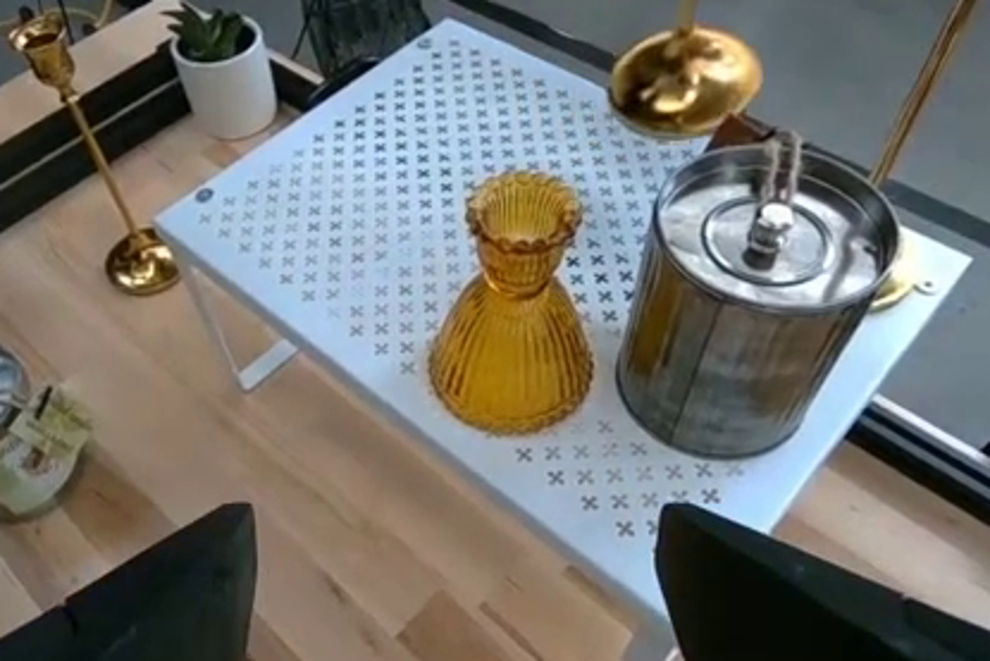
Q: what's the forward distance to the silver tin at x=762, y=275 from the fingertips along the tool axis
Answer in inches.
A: About 6 inches.
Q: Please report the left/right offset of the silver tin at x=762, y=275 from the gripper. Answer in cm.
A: Right: 11 centimetres.
